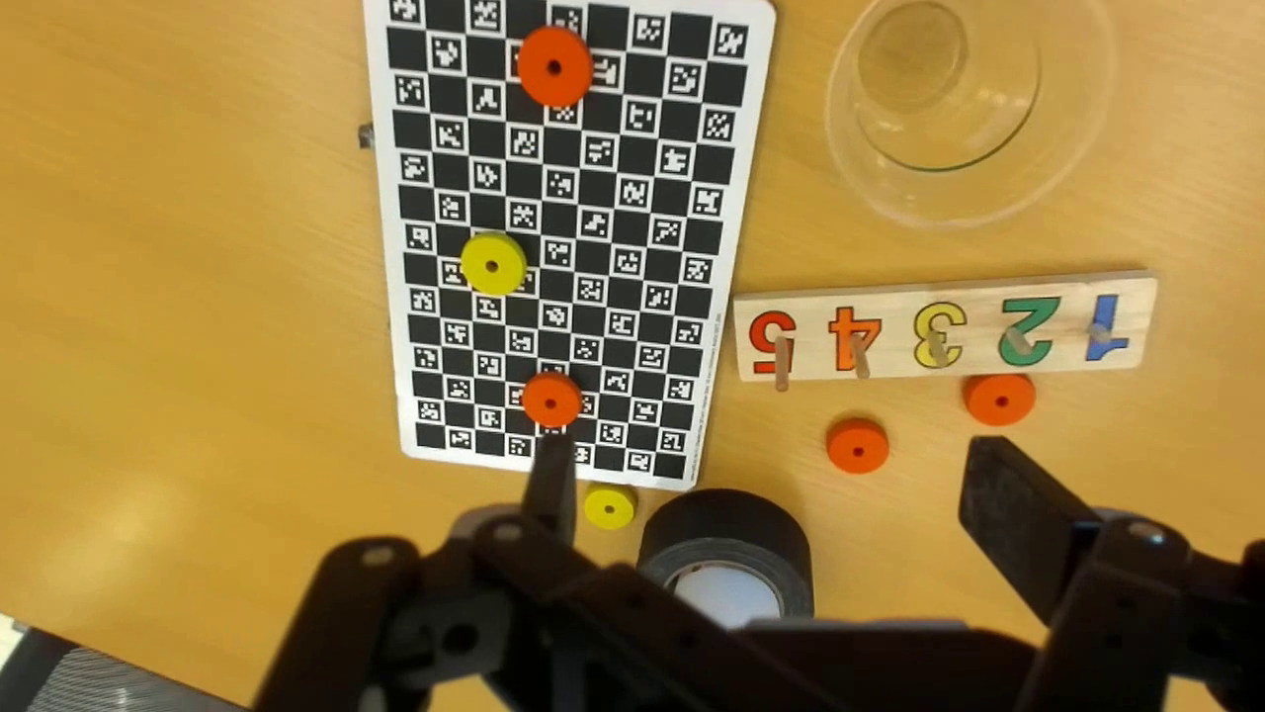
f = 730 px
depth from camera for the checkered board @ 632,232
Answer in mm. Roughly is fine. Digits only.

399

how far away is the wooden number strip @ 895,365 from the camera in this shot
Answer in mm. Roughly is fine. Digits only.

412

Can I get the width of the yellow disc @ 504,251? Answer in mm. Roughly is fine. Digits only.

38

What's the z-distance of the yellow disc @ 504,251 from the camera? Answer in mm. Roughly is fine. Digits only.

401

